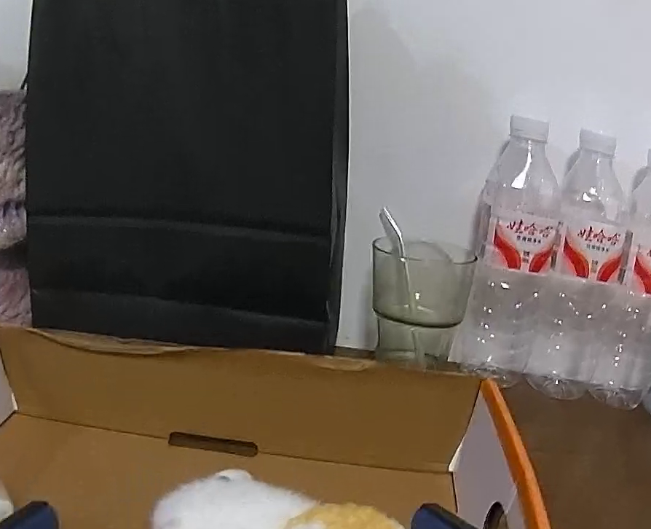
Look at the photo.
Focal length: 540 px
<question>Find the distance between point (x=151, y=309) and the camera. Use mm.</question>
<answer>407 mm</answer>
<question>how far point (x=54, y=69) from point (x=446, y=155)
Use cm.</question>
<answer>32.9 cm</answer>
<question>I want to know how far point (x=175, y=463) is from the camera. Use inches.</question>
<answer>12.1 in</answer>
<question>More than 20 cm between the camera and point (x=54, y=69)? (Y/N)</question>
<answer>Y</answer>
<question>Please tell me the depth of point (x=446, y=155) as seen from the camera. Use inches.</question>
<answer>18.1 in</answer>
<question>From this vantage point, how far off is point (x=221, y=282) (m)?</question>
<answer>0.392 m</answer>
